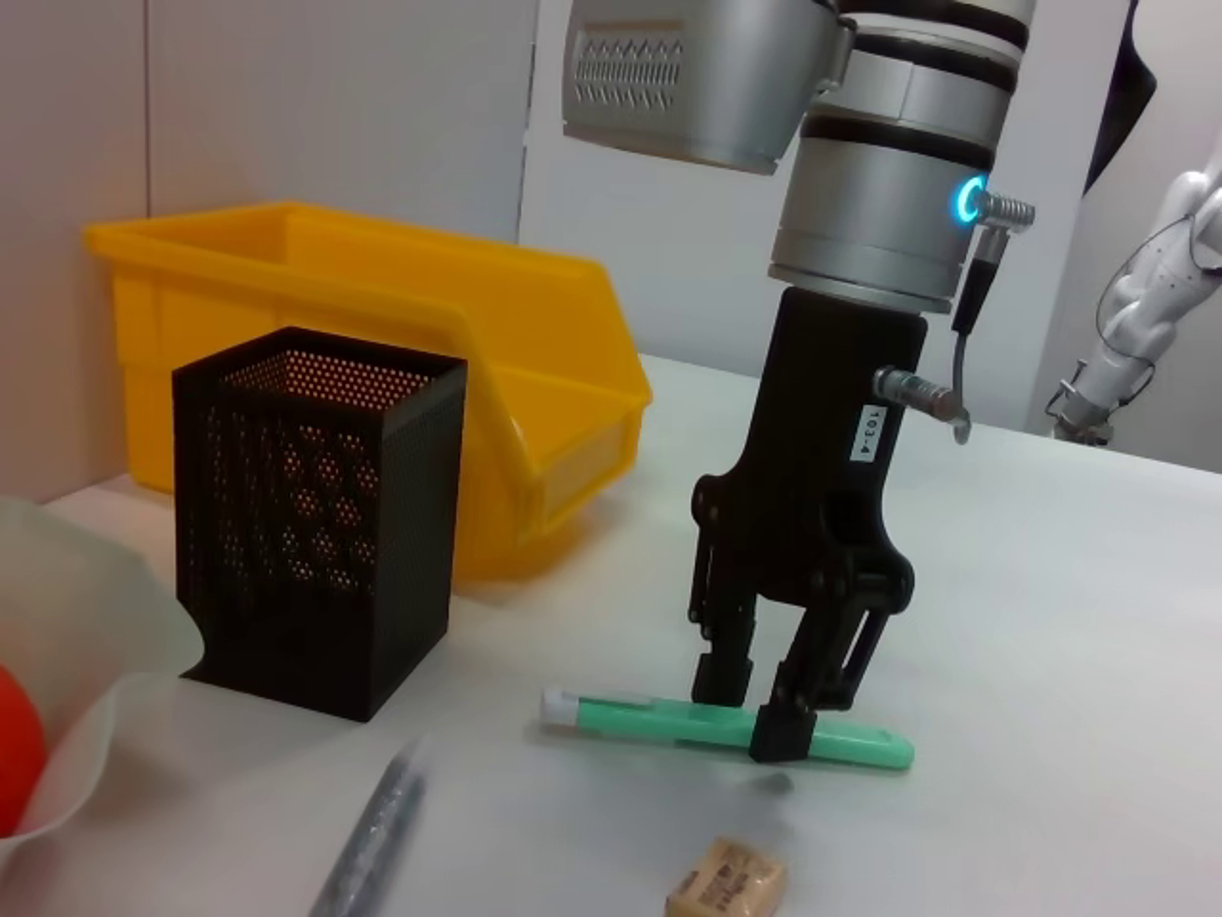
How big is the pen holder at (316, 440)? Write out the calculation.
Real span ≈ 13.2 cm
Edge pixels: (295, 704), (323, 335)
Span in pixels = √((323 − 295)² + (704 − 335)²) = 370 px
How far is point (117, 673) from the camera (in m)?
0.33
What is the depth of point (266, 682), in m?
0.39
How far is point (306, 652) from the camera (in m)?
0.38
